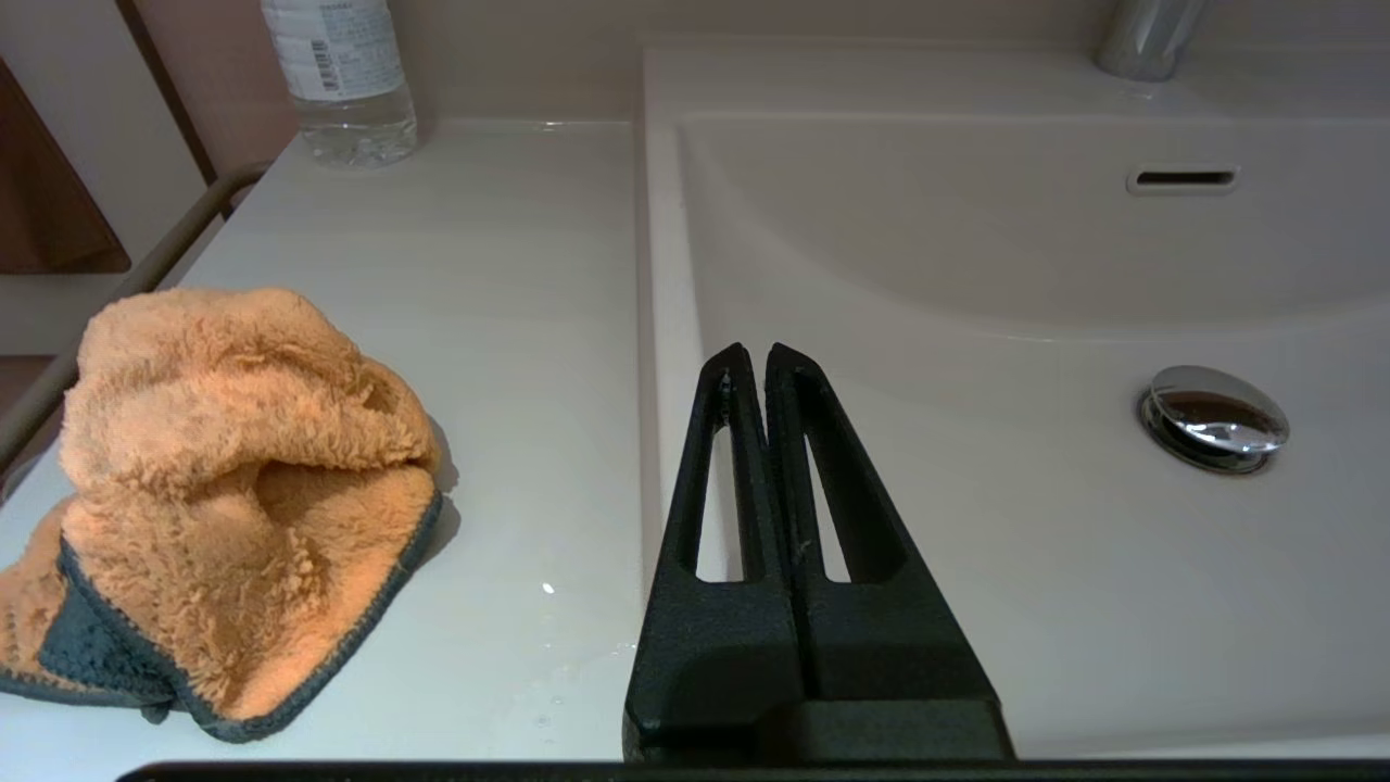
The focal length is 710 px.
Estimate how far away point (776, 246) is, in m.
0.40
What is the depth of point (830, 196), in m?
0.39
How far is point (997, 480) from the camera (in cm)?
34.0
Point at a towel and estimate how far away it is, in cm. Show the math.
Pixel: (234, 489)
Edge pixels: (168, 709), (311, 304)
Apparent size = sqrt((311 - 168)**2 + (709 - 304)**2) = 430 px
Real size ~ 12.5 cm
Distance from the camera = focal length * real size / apparent size = 710 * 12.5 / 430 = 20.6 cm
